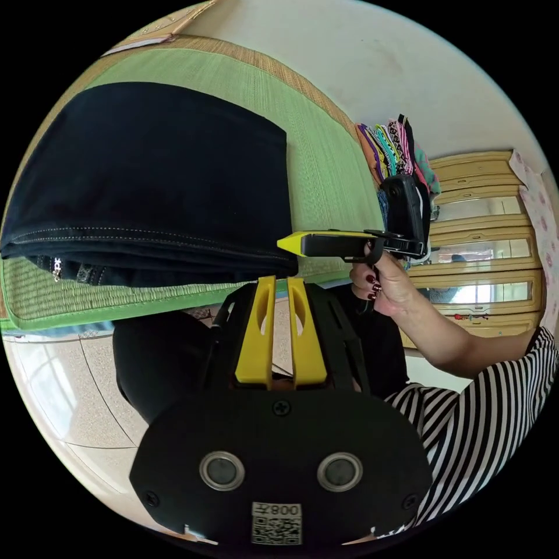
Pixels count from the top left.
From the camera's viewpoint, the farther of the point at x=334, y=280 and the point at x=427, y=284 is the point at x=427, y=284.
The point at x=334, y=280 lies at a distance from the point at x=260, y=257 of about 23.5 centimetres.
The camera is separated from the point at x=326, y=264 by 38.3 centimetres.
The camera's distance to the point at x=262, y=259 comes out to 23.6 centimetres.
